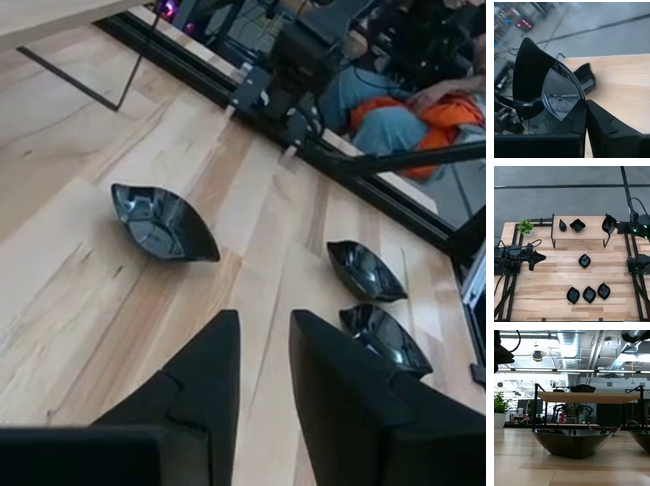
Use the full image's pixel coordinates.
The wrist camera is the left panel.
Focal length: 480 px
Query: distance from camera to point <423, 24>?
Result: Approximately 204.4 cm.
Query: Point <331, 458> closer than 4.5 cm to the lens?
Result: No.
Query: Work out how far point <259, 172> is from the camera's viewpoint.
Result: Approximately 62.6 cm.
